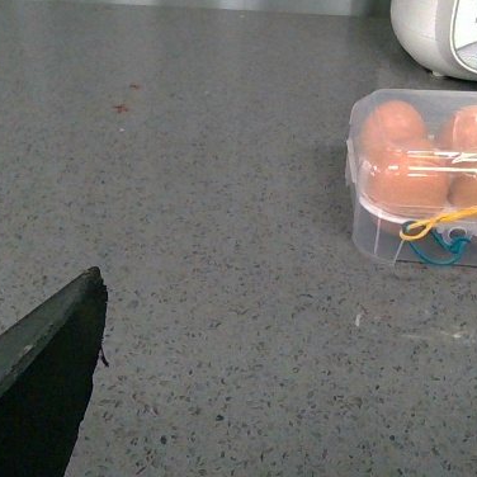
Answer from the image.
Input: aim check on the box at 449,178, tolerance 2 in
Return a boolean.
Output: false
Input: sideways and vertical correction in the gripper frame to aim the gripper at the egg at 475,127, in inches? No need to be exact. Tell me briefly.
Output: Go 4 in to the right and 2 in down.
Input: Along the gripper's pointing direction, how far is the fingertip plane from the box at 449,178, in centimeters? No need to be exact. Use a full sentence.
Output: The box at 449,178 lies ahead of the gripper tips, along the gripper axis, by 14 cm.
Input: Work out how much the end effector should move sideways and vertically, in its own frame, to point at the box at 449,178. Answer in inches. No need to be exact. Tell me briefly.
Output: Move 3 in to the right and 2 in down.
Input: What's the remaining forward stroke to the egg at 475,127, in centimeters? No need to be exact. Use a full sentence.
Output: Along where the gripper points, the separation between its tips and the egg at 475,127 is 18 cm.
